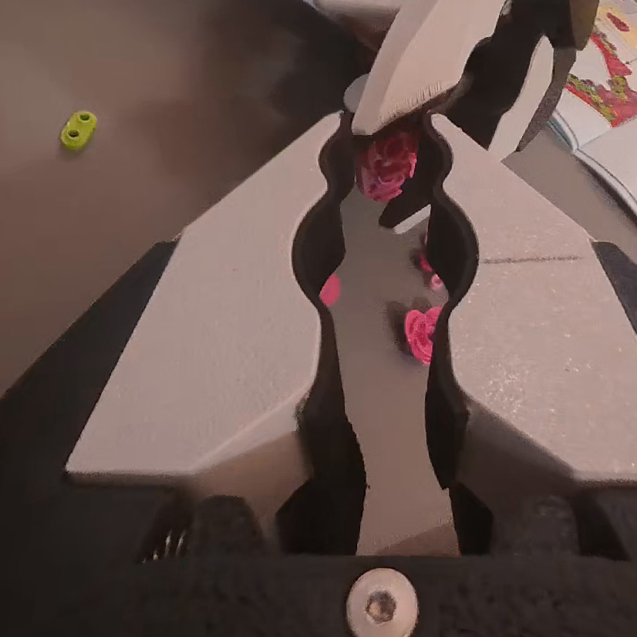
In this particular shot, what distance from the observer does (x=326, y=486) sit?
20.0cm

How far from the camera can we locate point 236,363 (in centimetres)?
8.1

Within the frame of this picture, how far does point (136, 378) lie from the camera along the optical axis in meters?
0.081

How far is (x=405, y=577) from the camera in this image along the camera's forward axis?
0.190 ft

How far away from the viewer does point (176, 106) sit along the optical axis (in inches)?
9.15

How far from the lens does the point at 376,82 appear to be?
0.433ft

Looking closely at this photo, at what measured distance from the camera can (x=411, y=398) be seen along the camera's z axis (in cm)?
21.9

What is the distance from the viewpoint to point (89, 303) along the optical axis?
0.649 feet
